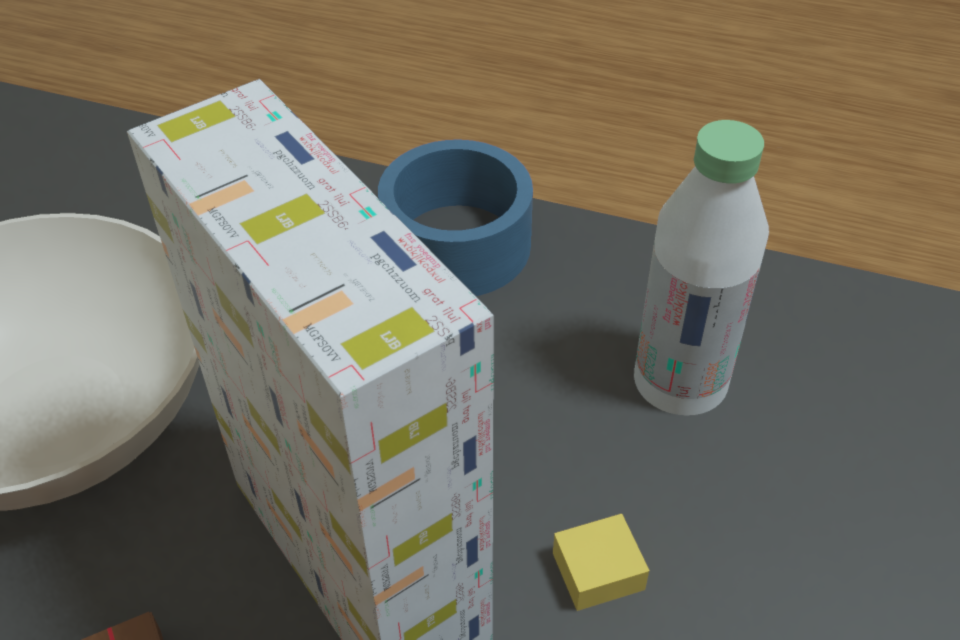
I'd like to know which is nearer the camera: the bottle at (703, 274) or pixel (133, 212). The bottle at (703, 274).
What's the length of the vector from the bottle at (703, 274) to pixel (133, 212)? 0.396 meters.
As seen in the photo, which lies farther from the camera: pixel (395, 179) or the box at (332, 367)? Pixel (395, 179).
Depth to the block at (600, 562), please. 0.516 meters.
